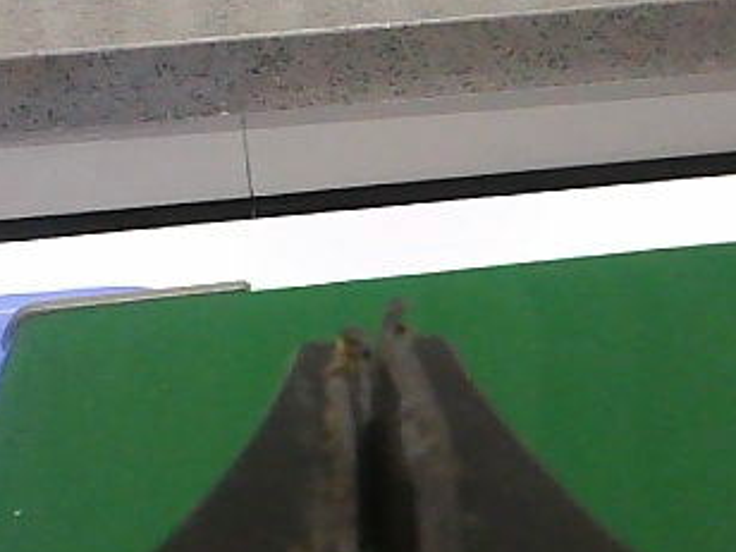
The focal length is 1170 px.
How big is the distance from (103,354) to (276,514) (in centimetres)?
28.3

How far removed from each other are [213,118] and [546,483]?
0.473 metres

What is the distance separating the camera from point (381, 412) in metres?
0.113

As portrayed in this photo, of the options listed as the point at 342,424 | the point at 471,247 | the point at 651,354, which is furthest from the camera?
the point at 471,247

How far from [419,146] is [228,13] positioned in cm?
11.3

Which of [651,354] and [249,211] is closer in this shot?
[651,354]

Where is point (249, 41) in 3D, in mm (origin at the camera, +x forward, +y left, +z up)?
(524, 54, 106)

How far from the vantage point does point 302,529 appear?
3.27 inches

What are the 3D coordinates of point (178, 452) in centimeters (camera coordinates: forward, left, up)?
(31.8, 5.0, -4.6)

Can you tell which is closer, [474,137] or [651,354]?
[651,354]

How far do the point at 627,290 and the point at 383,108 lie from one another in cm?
21.4

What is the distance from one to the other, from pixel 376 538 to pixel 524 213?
440mm

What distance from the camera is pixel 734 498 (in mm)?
287

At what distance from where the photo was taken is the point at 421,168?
22.50 inches

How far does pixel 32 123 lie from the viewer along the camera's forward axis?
54.0 cm

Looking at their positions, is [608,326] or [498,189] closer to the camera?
[608,326]

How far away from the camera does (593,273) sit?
37.7 centimetres

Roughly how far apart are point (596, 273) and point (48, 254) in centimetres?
28.5

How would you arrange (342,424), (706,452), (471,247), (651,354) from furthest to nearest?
(471,247)
(651,354)
(706,452)
(342,424)

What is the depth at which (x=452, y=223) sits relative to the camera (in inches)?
21.42

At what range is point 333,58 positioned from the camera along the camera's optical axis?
532 millimetres

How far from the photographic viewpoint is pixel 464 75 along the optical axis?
1.784ft

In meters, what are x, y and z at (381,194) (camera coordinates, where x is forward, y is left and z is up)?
(0.577, -0.007, 0.040)
